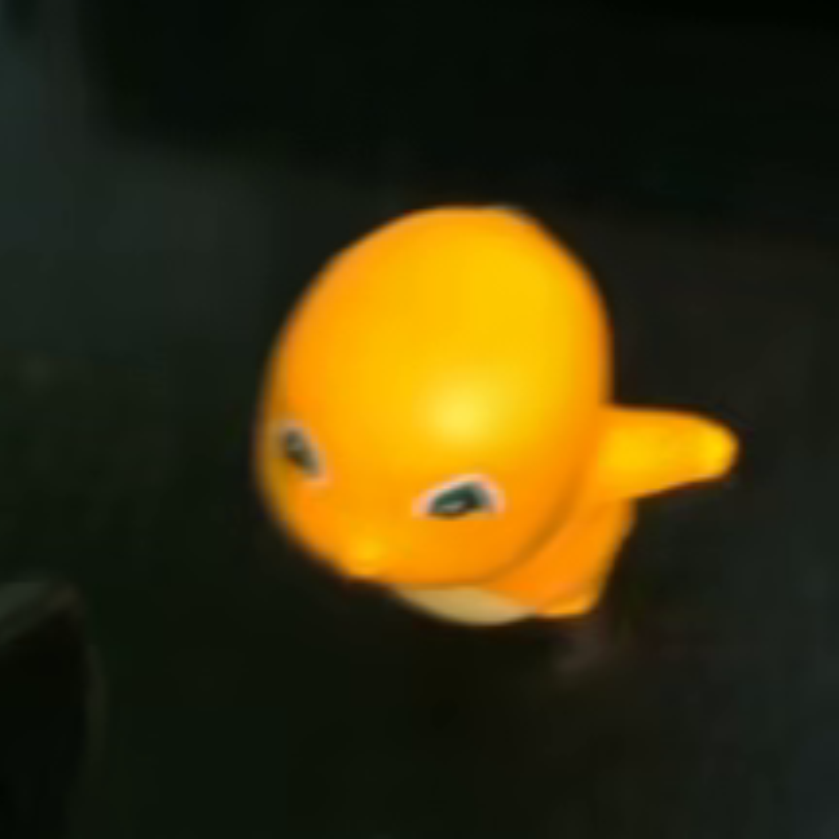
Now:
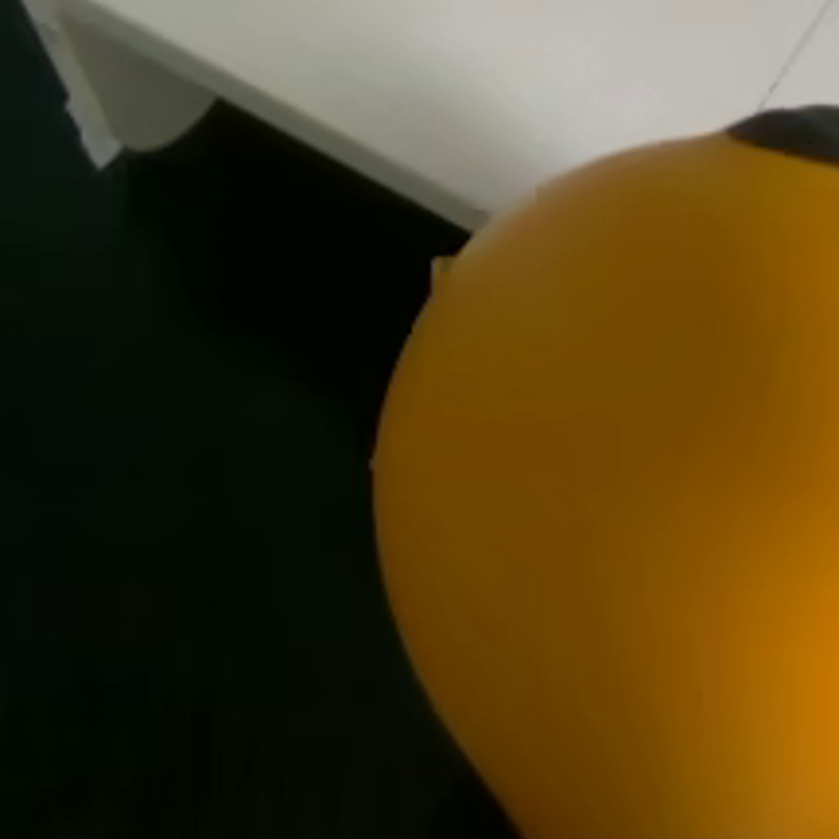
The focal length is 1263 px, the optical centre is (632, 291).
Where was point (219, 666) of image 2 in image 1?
[207, 286]
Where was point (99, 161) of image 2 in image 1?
out of view
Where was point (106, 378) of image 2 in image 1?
[34, 122]
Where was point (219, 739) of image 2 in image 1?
[226, 333]
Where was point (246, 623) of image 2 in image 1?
[218, 252]
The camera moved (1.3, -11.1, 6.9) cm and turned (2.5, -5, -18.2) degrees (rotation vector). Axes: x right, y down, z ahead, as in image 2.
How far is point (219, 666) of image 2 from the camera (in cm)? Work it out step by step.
Match in image 1: (207, 286)
Lens distortion: small
With the camera's turn undone = (207, 286) rotated by (-2.5, 5, 18.2) degrees = (339, 228)
Disparity in y = 228 - 666 = -438 px
Pixels from centre = 228 - 291 = -63 px
Depth = (focal length · move down - pixels from centre · move ahead) / disparity = (1263 · (-11.1) - (-63) · 6.9) / (-438) = (-14019.3 - (-434.7)) / (-438) = -13584.6 / (-438) = 31.0 cm
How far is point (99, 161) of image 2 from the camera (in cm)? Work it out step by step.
Match in image 1: out of view, so can't triangulate
Depth by eye ≈ 37.9 cm
